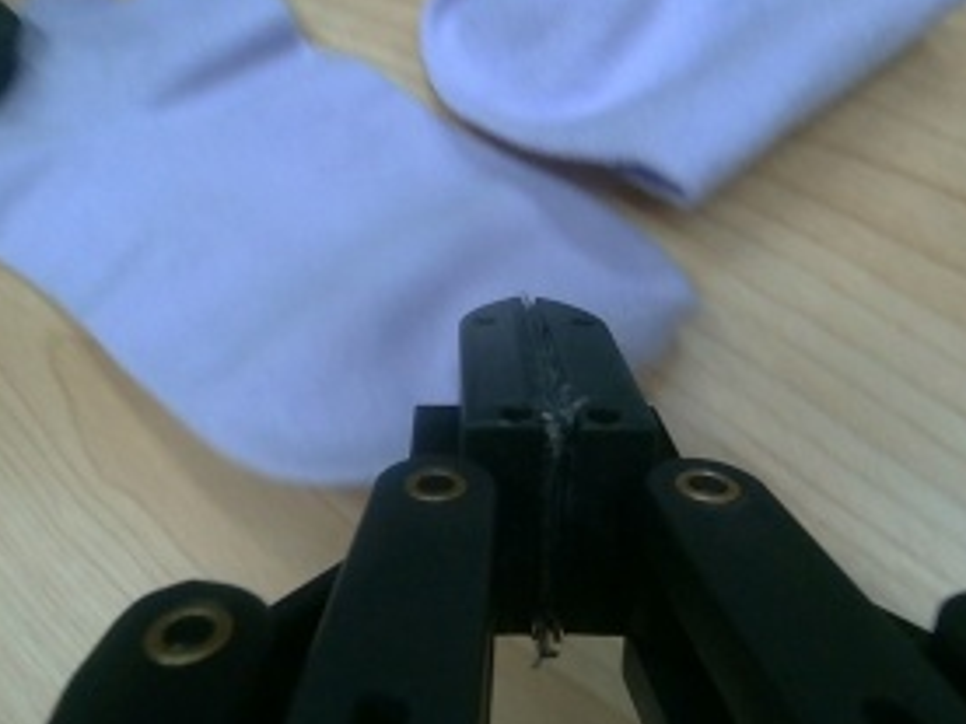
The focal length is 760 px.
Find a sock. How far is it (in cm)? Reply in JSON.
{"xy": [267, 229], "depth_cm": 15.6}
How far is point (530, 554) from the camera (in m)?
0.079
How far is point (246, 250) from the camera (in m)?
0.154
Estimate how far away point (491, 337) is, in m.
0.096
